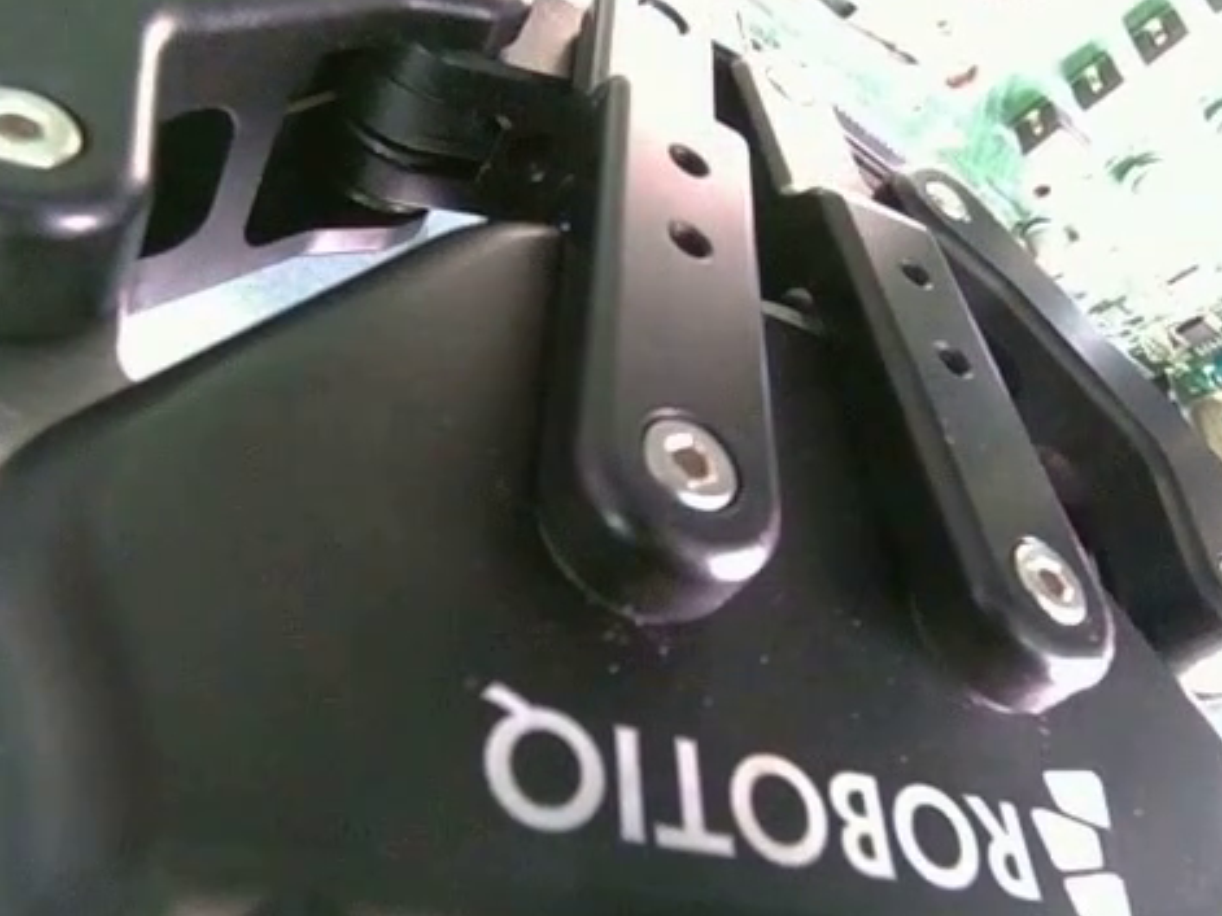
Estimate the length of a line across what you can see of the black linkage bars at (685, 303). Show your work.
Real size ≈ 1.8 cm
Edges: (556, 303), (758, 303)
Size in pixels = 758 - 556 = 202 px
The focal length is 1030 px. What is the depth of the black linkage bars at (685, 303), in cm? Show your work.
Depth = focal length × real size / size in pixels = 1030 × 1.8 / 202 = 9.2 cm
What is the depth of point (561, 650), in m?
0.068
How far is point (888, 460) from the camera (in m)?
0.095
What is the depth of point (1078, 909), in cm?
7.4
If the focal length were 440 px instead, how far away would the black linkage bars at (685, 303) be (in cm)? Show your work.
Depth = focal length × real size / size in pixels = 440 × 1.8 / 202 = 3.9 cm
